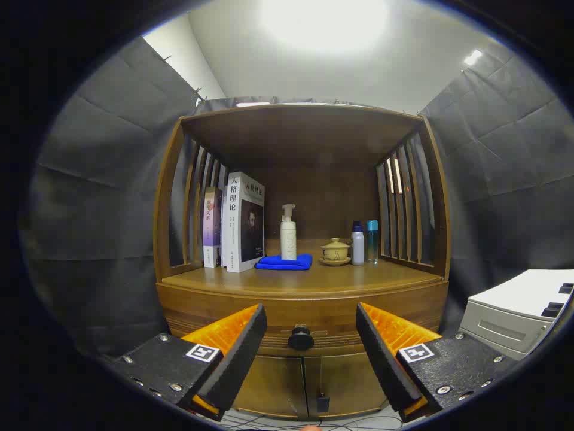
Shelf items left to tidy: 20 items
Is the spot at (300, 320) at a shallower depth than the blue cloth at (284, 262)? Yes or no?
yes

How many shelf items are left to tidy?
20 items

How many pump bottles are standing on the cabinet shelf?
One

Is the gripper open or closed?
Open

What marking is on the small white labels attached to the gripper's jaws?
Each label has a black-and-white square marker pattern on it.

